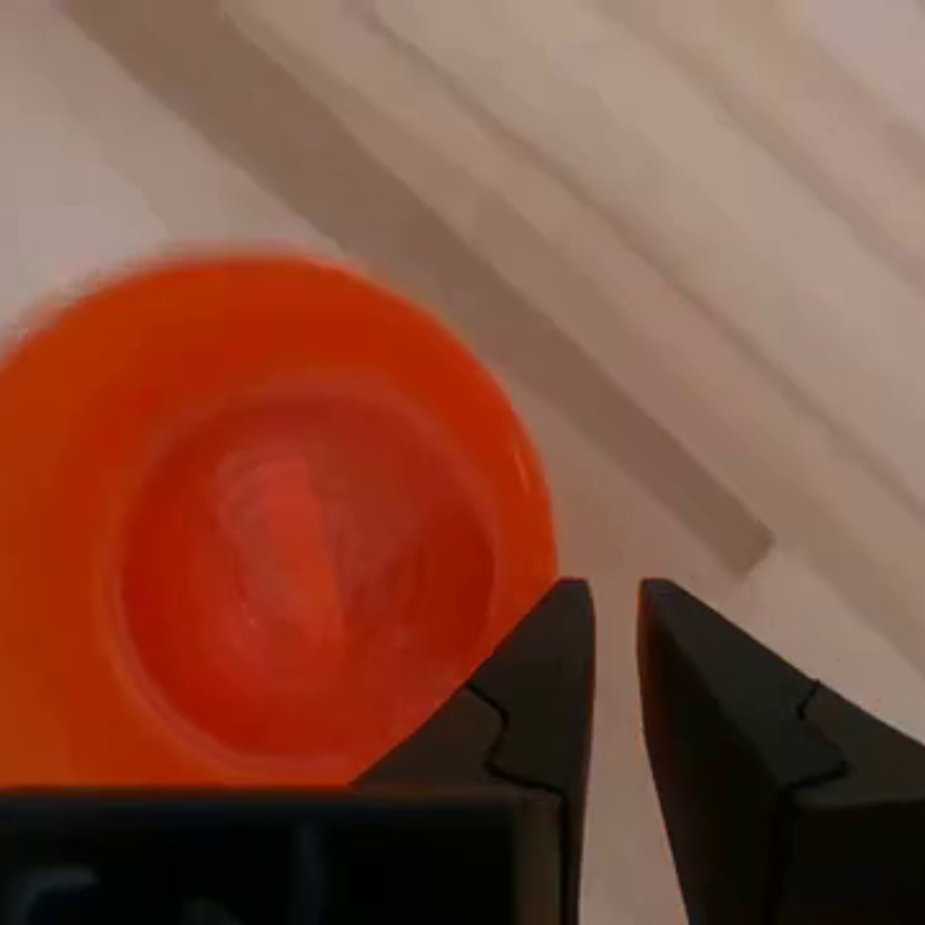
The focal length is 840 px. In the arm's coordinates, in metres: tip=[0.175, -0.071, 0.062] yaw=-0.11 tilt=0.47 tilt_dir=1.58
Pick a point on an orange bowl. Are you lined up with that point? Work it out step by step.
Orange bowl: pixel (229, 556)
Spot straight below the gripper: (616, 586)
Gap right in the image ≈ -0.088 m
Gap up in the image ≈ 0.006 m
Image right, in the arm's axes = (cos(yaw), sin(yaw)) = (cos(-0.11), sin(-0.11)) = (0.994, -0.110)
Image up, in the arm's axes = (-sin(yaw), cos(yaw)) = (0.110, 0.994)
Move = gap right * image right + gap up * image up = -0.088 * (0.994, -0.110) + 0.006 * (0.110, 0.994) = (-0.087, 0.016) m
Goal = tip + move = (0.175, -0.071) + (-0.087, 0.016) = (0.088, -0.055) m
Length of the move = sqrt((-0.087)^2 + 0.016^2) = 0.088 m
Lined up (within 0.02 m)? 0.088 >= 0.02, so no
